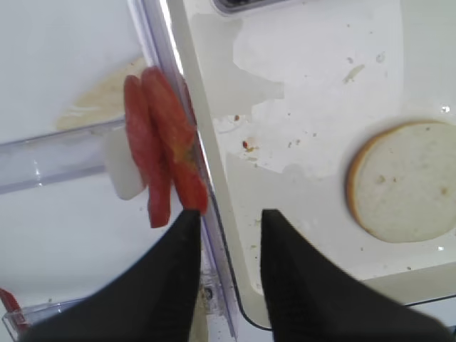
distance from camera to the red tomato slices at (167,142) - 19.8 centimetres
the red tomato slices at (167,142) L/R of the fingertips - left
the red tomato slices at (167,142) vert. offset from the tool axis, wrist cam - up 0.4 centimetres
